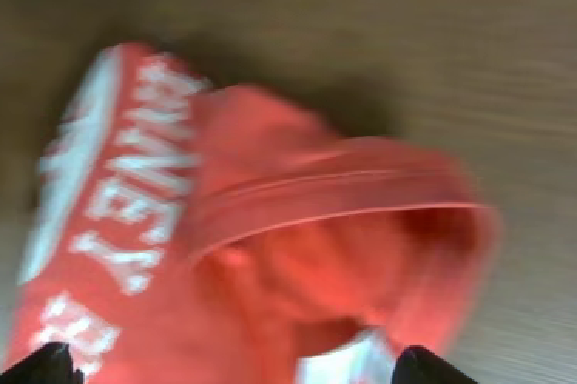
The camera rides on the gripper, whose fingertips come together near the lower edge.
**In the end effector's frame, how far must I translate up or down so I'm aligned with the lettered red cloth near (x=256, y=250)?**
Move the gripper 5.1 centimeters down.

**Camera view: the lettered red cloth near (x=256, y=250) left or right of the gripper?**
Easy: right.

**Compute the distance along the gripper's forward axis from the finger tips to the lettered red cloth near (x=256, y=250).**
12.6 centimeters along the approach axis.

